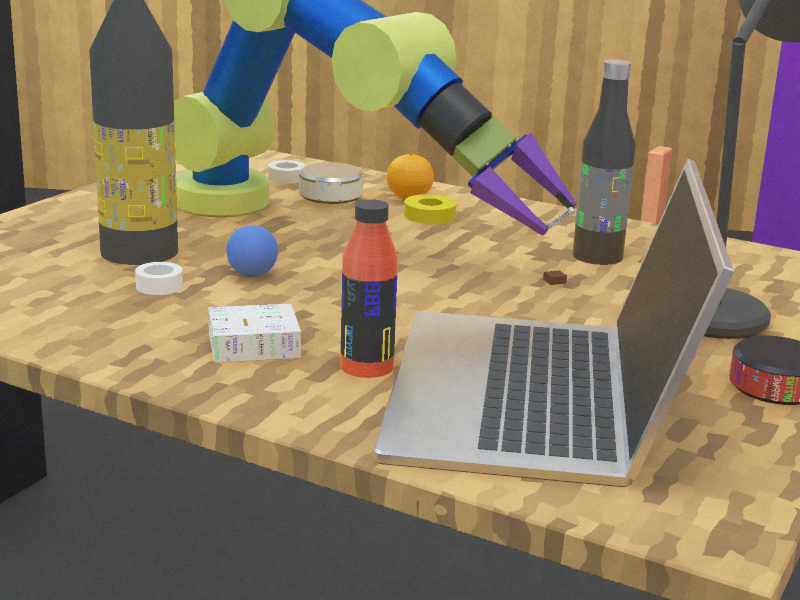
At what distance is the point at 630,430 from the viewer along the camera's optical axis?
3.305 ft

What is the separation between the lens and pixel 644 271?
1.187 meters

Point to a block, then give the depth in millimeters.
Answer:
(555, 277), 1383 millimeters

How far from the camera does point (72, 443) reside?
9.080 feet

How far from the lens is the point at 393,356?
1.157 metres

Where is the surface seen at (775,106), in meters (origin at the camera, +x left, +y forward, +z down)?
(-0.874, 2.898, -0.450)

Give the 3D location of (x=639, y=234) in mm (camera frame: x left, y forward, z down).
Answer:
(-301, 1562, -82)

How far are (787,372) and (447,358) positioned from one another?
1.003 feet

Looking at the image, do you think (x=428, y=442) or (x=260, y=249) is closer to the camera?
(x=428, y=442)

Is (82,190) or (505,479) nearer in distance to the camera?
(505,479)

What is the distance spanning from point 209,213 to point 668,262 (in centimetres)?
66.8

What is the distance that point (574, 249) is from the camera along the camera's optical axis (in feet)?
4.824

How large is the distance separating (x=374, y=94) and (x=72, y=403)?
1.503ft

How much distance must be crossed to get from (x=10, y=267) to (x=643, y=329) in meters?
0.703

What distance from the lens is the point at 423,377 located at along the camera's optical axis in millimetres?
1121

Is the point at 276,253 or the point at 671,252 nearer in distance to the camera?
the point at 671,252

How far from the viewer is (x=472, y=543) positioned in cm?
245.2

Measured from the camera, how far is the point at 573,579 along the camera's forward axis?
235.1 centimetres
